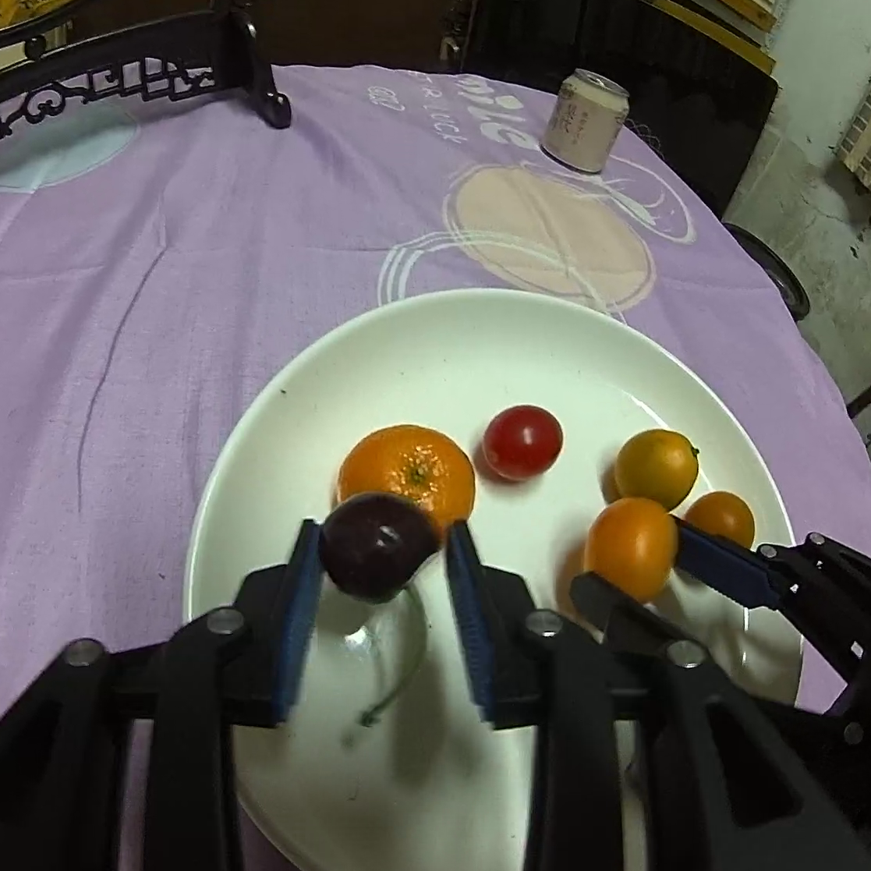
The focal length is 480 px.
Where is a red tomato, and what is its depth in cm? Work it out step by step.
Pixel: (522, 444)
Opposite edges: (493, 471), (550, 414)
Span in the image = √((550 - 493)² + (471 - 414)²) = 81 px
Physical span ≈ 3.0 cm
Distance from the camera = focal length × physical span / span in the image = 480 × 3.0 / 81 = 17.8 cm
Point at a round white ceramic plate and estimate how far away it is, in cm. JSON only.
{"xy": [405, 814], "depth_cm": 11.3}
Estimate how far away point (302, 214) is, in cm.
27.2
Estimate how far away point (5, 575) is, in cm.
13.2
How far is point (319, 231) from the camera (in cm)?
26.5
